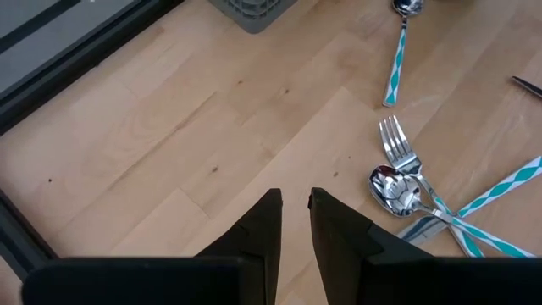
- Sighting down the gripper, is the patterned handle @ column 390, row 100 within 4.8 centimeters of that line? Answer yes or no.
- No.
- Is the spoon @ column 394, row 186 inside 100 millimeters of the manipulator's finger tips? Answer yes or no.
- No.
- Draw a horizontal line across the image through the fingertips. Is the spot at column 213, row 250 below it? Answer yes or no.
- Yes.
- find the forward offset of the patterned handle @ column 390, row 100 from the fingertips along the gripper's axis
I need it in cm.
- Approx. 20.2 centimeters.
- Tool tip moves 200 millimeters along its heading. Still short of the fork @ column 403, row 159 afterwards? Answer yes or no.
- No.
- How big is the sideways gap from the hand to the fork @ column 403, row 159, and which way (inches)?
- It comes to 4.7 inches right.
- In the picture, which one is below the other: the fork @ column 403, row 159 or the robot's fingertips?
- In the picture, the robot's fingertips are below the fork @ column 403, row 159.
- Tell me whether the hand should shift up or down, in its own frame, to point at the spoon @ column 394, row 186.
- Go down.
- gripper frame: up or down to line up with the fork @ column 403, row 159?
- The gripper should go down.
